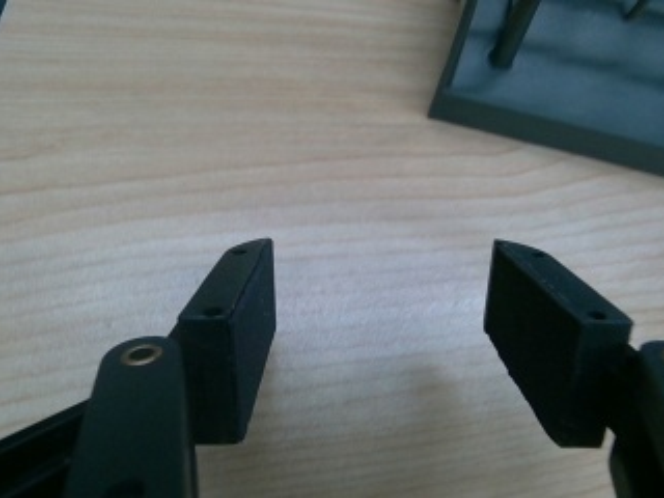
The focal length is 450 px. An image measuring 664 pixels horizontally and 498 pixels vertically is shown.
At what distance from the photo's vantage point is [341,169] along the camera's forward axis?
5.97 inches

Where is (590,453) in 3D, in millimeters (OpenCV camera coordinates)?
(65, 52, 112)

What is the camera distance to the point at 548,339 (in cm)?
7.7

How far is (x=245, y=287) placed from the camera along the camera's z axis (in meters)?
0.079

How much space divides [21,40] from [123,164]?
0.241ft

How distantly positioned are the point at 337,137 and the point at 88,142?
82 millimetres

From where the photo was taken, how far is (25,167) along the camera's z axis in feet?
0.456

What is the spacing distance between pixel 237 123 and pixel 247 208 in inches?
1.43

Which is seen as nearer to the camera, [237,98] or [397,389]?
[397,389]

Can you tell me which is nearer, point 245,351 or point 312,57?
point 245,351

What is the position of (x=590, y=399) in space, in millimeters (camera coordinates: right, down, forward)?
(42, 24, 71)

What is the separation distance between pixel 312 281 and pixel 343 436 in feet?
0.140

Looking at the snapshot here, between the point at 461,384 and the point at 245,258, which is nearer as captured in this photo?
the point at 245,258

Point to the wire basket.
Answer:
(625, 94)

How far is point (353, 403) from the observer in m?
0.114

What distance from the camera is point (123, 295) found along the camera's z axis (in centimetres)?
12.2

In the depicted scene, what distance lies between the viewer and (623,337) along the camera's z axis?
0.223 feet

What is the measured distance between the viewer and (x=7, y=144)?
0.143m
